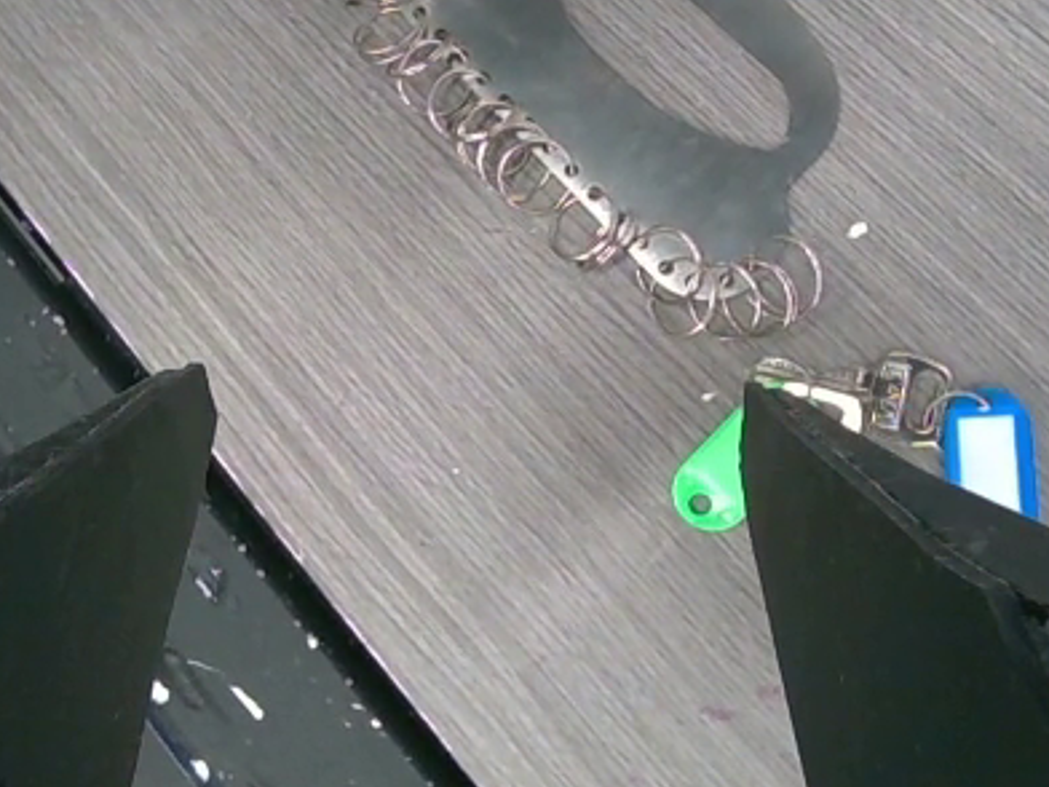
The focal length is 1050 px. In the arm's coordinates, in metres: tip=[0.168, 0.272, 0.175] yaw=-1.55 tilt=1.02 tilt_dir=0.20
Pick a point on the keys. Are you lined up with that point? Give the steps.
Keys: pixel (846, 397)
Spot straight below the gripper: (633, 407)
Gap right in the picture ≈ 0.058 m
Gap up in the picture ≈ 0.003 m
Picture right, in the arm's axes = (cos(yaw), sin(yaw)) = (cos(-1.55), sin(-1.55)) = (0.021, -1.000)
Picture up, in the arm's axes = (-sin(yaw), cos(yaw)) = (1.000, 0.021)
Move = gap right × picture right + gap up × picture up = 0.058 × (0.021, -1.000) + 0.003 × (1.000, 0.021) = (0.004, -0.058) m
Goal = tip + move = (0.168, 0.272) + (0.004, -0.058) = (0.172, 0.214) m
Distance to move = √(0.004² + (-0.058)²) = 0.058 m
Lined up (within 0.02 m)? 0.058 ≥ 0.02, so no
